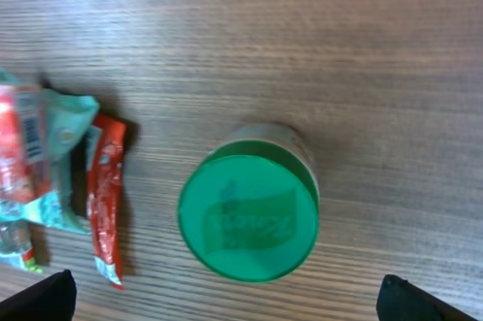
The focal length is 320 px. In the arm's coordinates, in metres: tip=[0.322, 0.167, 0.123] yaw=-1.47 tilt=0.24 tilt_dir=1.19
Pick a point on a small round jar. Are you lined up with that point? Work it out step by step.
Small round jar: at (249, 215)
Going straight down, the gripper lands at: (251, 215)
Gap right in the picture ≈ 0.000 m
Gap up in the picture ≈ 0.000 m
Picture right, in the arm's axes = (cos(yaw), sin(yaw)) = (cos(-1.47), sin(-1.47)) = (0.101, -0.995)
Picture up, in the arm's axes = (-sin(yaw), cos(yaw)) = (0.995, 0.101)
Move = gap right × picture right + gap up × picture up = 0.000 × (0.101, -0.995) + 0.000 × (0.995, 0.101) = (0.000, 0.000) m
New position = tip + move = (0.322, 0.167) + (0.000, 0.000) = (0.322, 0.167) m
Length of the move = √(0.000² + 0.000²) = 0.000 m
Lined up (within 0.02 m)? 0.000 < 0.02, so yes
